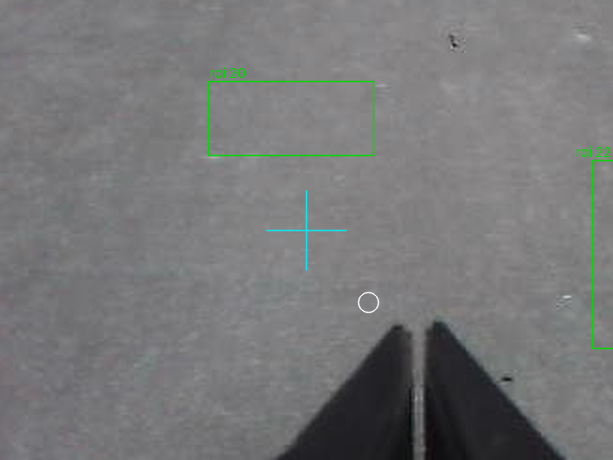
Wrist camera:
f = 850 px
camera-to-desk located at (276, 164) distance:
368 millimeters
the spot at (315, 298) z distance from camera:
304 millimeters
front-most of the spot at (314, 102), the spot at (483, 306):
The spot at (483, 306)
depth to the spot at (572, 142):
383 millimeters
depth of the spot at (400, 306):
301 millimeters
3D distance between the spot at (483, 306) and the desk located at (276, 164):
116 millimeters
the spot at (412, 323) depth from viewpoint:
294 millimeters
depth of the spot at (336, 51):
452 millimeters
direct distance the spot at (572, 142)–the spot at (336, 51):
139 millimeters
